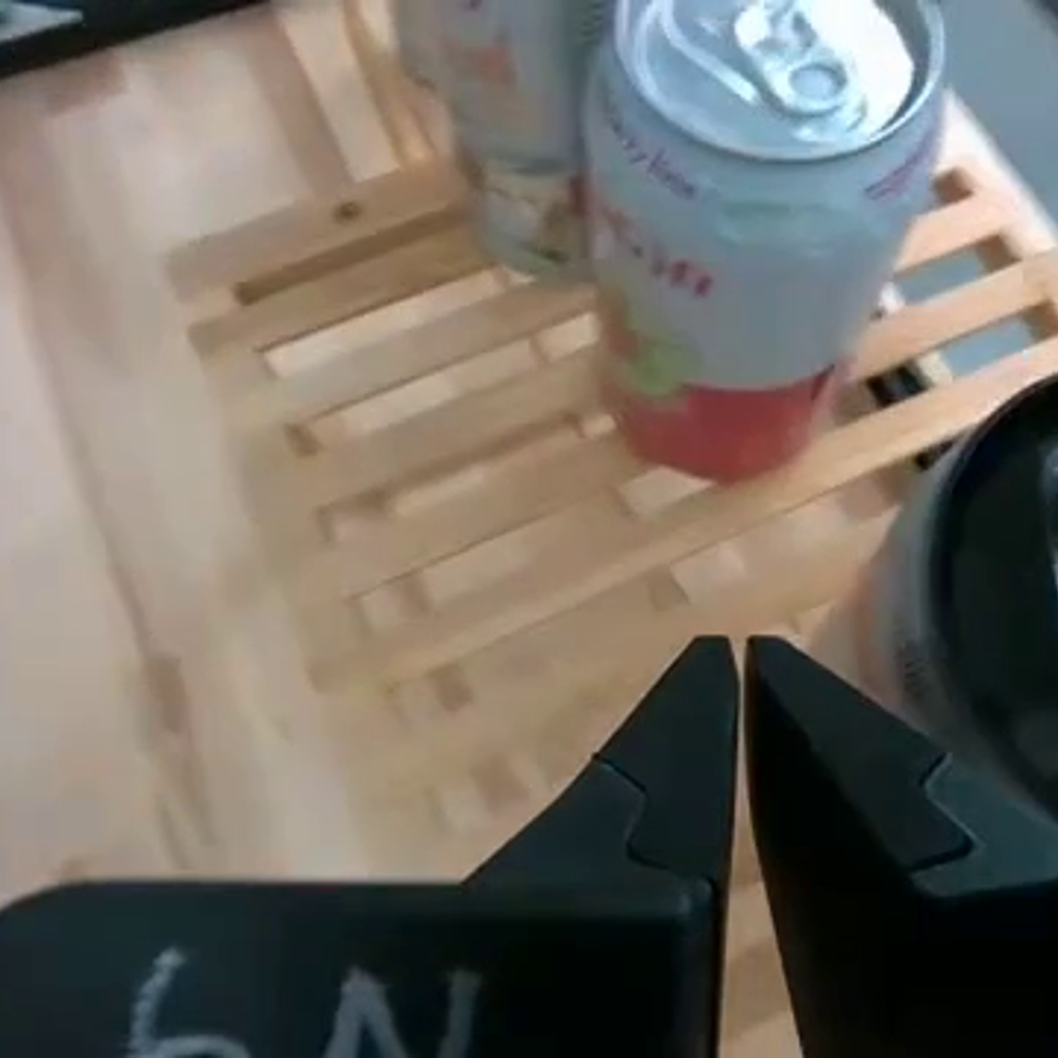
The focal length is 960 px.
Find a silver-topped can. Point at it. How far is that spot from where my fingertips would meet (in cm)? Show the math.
Where the fingertips would meet: at (755, 683), depth ≈ 10.9 cm
Silver-topped can: at (765, 101), depth ≈ 15.5 cm
Ahead = object depth - fingertip depth = 15.5 - 10.9 = 4.6 cm
Right of the fingertips ≈ 0.6 cm
Down from the fingertips ≈ -8.7 cm
Distance = √(ahead² + right² + down²) = √(4.6² + 0.6² + (-8.7)²) = 9.9 cm
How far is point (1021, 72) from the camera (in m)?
1.651
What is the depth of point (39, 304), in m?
0.462
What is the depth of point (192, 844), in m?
0.379
